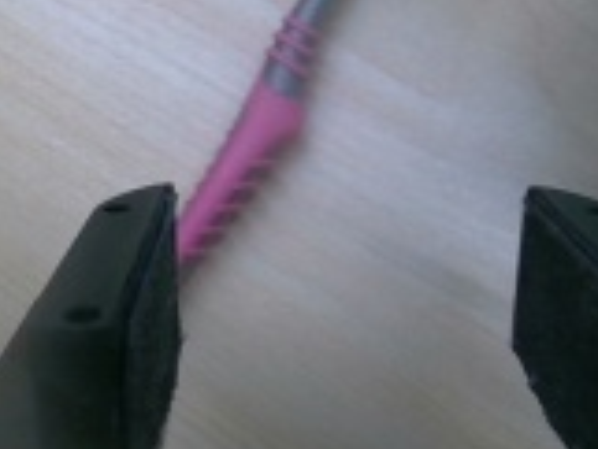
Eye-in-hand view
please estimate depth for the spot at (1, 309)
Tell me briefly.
The camera is 15.3 centimeters from the spot at (1, 309).
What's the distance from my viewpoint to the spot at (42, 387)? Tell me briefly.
It's 7.1 centimeters away.
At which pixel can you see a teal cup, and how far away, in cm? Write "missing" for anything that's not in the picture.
missing
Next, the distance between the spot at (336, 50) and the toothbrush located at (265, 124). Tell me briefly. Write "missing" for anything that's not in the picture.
Roughly 2.3 centimeters.
